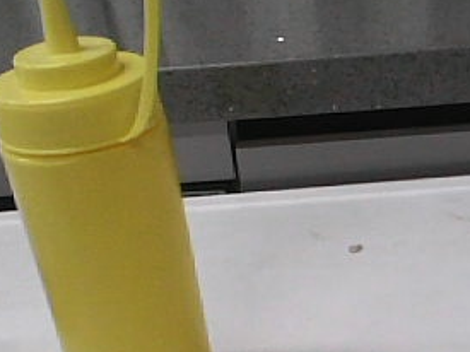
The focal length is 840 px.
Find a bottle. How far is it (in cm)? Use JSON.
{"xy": [76, 108], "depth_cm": 29.9}
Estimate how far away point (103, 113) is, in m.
0.304
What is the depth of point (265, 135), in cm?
59.9
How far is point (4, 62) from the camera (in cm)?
59.2
